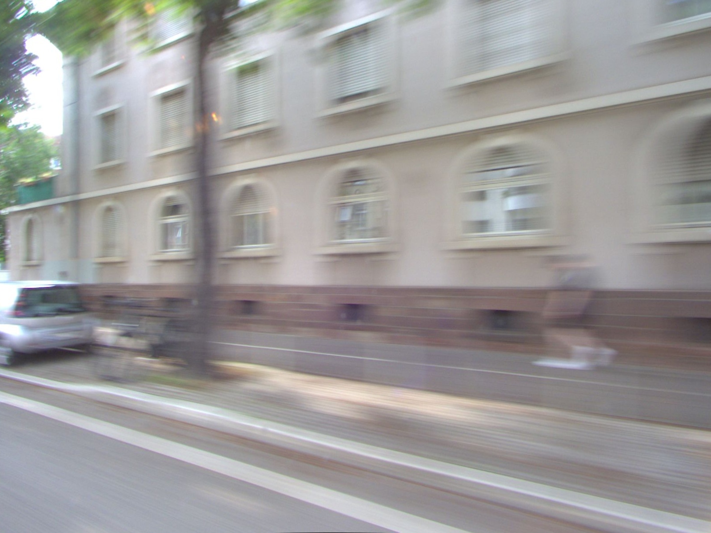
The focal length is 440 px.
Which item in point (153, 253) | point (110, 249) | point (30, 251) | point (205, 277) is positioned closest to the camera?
point (205, 277)

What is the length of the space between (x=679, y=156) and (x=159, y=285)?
12292 millimetres

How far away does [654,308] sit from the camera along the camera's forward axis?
22.8ft

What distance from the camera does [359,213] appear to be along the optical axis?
31.8ft

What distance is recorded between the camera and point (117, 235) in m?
14.0

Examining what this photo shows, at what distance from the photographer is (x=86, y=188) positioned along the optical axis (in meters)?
14.7

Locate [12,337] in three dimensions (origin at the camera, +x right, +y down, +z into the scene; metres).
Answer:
(-5.92, 1.17, 7.16)

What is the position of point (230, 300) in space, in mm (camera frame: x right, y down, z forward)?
(-3254, 866, 11204)

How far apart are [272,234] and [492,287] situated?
209 inches

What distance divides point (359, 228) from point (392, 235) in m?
0.91

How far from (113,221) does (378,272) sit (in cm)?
992

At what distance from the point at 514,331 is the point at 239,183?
734 cm

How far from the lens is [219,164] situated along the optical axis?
6.02m

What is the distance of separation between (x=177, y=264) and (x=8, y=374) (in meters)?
5.92

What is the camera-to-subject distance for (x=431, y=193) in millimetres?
8730

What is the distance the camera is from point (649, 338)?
6.97m

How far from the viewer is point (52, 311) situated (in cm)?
771

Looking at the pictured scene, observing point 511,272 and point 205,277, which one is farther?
point 511,272

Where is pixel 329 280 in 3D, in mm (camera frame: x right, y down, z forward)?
(-584, 300, 9837)

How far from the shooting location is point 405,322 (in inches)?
349

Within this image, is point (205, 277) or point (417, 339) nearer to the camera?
point (205, 277)

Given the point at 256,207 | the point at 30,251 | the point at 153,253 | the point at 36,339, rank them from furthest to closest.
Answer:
the point at 30,251 > the point at 153,253 > the point at 256,207 > the point at 36,339
